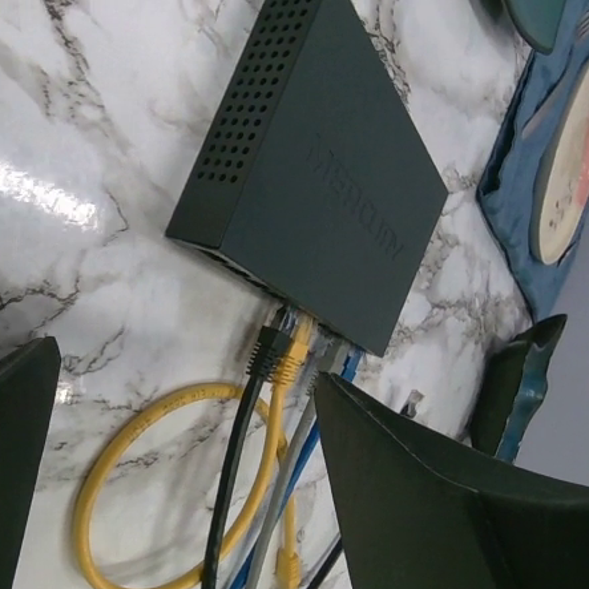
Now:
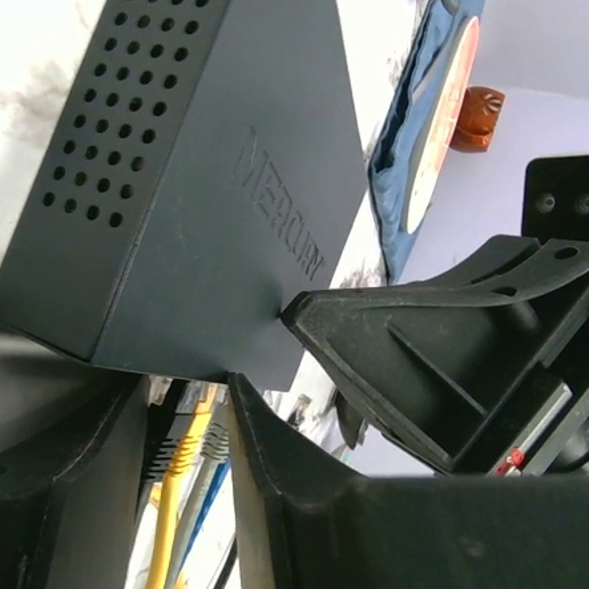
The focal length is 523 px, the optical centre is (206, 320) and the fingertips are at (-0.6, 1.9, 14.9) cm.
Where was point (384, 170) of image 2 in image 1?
[491, 193]
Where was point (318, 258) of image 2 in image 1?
[397, 244]
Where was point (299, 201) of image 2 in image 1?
[369, 193]
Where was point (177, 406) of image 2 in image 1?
[279, 326]
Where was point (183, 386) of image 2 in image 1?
[284, 313]
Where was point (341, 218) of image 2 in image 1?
[419, 217]
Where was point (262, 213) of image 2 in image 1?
[334, 192]
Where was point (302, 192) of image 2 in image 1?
[371, 186]
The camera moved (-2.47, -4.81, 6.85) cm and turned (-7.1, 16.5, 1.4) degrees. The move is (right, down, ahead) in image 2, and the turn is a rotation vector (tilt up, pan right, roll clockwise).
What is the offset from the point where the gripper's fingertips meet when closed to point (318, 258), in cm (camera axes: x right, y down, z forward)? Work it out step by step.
Match in image 1: (397, 244)
Lens distortion: small
Corrected for the turn = (397, 244) rotated by (7.1, -16.5, -1.4) degrees = (239, 180)
Shift in x = 239 − 318 = -79 px
Pixels from centre = 239 − 206 = 33 px
Depth = (focal length × move right − pixels from centre × move ahead) ÷ shift = (523 × (-2.47) − 33 × 6.85) ÷ (-79) = (-1291.81 − 226.05) ÷ (-79) = -1517.86 ÷ (-79) = 19.2 cm
Right of the camera = (x − centre x) × depth ÷ focal length = (318 − 206) × 19.2 ÷ 523 = 4.1 cm
Down from the camera = (y − centre y) × depth ÷ focal length = (258 − 320) × 19.2 ÷ 523 = -2.3 cm
Offset = (right, down, depth) − fingertips = (4.1, -2.3, 19.2) − (-0.6, 1.9, 14.9) = (4.7, -4.2, 4.3) cm
Between the fingers? no
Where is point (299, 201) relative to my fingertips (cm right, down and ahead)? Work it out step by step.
Match in image 1: (369, 193)
Lens distortion: small
Corrected for the turn = (369, 193) rotated by (7.1, -16.5, -1.4) degrees = (212, 127)
Shift in x = 212 − 299 = -87 px
Pixels from centre = 212 − 206 = 6 px
Depth = (focal length × move right − pixels from centre × move ahead) ÷ shift = (523 × (-2.47) − 6 × 6.85) ÷ (-87) = (-1291.81 − 41.1) ÷ (-87) = -1332.91 ÷ (-87) = 15.3 cm
Right of the camera = (x − centre x) × depth ÷ focal length = (299 − 206) × 15.3 ÷ 523 = 2.7 cm
Down from the camera = (y − centre y) × depth ÷ focal length = (201 − 320) × 15.3 ÷ 523 = -3.5 cm
Offset = (right, down, depth) − fingertips = (2.7, -3.5, 15.3) − (-0.6, 1.9, 14.9) = (3.3, -5.4, 0.4) cm
Between the fingers? no
